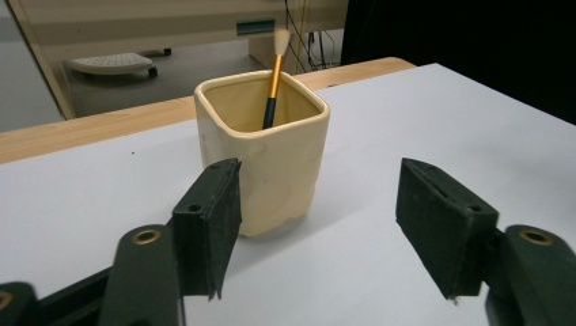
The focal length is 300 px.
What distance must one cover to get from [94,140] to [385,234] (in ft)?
1.148

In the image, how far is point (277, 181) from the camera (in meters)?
0.212

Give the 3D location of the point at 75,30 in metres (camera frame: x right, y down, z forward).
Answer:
(-0.787, -0.491, 1.080)

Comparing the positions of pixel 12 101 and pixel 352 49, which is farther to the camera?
pixel 352 49

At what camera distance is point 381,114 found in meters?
0.428

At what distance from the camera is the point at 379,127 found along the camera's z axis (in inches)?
15.93

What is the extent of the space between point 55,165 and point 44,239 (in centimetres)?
9.4

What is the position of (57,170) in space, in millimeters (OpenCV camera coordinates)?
(-227, 7, 288)

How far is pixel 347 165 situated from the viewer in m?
0.336

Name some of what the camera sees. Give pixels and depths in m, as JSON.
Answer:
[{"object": "cream cup", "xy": [264, 154], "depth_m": 0.187}, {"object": "brush", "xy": [272, 84], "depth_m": 0.241}]

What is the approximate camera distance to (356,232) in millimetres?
265

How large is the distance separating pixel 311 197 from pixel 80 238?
192mm

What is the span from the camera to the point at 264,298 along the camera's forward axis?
0.213 m

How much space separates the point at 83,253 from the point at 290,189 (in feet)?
0.550

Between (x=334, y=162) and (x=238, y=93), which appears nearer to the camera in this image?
(x=238, y=93)

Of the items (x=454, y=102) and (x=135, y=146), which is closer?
(x=135, y=146)

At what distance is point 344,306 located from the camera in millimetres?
213

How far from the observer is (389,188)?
31.2 cm
